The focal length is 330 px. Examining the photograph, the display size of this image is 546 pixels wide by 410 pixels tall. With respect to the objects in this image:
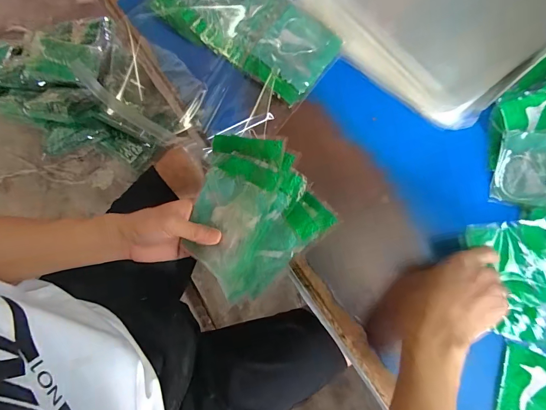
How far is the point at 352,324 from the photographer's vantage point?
41.1 cm

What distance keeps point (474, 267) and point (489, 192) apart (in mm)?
179

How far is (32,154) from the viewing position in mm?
1199

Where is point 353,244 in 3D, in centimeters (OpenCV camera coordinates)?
(10.3, 5.2, 44.2)

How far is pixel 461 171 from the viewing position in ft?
1.672

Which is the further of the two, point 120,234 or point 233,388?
point 233,388

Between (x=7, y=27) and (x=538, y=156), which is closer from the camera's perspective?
(x=538, y=156)

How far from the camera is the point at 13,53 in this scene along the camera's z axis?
4.224ft

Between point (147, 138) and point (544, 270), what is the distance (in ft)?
3.792

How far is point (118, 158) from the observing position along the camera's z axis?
120.7 cm

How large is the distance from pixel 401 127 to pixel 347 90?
0.099 metres

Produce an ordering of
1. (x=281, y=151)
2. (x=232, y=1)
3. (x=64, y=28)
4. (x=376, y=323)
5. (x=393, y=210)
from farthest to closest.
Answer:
(x=64, y=28), (x=232, y=1), (x=393, y=210), (x=376, y=323), (x=281, y=151)

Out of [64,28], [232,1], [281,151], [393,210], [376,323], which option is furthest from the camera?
[64,28]

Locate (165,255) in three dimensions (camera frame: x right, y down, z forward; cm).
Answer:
(-13.9, 6.5, 41.6)

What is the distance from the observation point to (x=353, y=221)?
448 millimetres

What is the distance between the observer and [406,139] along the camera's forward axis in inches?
20.63

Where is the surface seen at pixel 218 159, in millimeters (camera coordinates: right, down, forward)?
(-68, -55, 406)

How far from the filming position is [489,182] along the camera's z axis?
0.502m

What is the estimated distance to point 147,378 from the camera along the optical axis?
1.323 feet

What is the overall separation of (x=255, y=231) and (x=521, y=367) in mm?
364

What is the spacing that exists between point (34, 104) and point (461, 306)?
4.622 ft

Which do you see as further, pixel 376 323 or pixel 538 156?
pixel 538 156

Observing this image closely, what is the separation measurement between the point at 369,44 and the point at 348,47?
37mm
